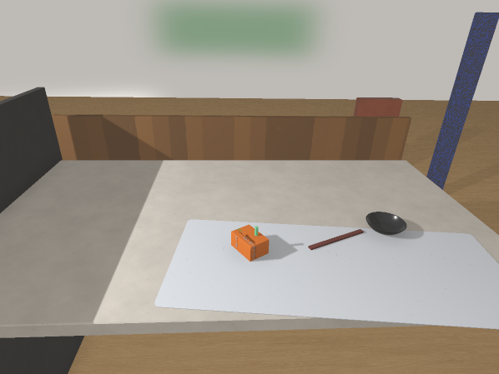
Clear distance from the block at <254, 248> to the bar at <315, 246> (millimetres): 87
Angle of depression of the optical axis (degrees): 27
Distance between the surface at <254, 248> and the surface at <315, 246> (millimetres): 135
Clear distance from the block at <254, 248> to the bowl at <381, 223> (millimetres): 243
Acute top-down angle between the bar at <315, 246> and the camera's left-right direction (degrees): 28
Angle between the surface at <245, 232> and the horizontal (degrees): 4
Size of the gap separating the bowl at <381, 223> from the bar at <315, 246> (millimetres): 18
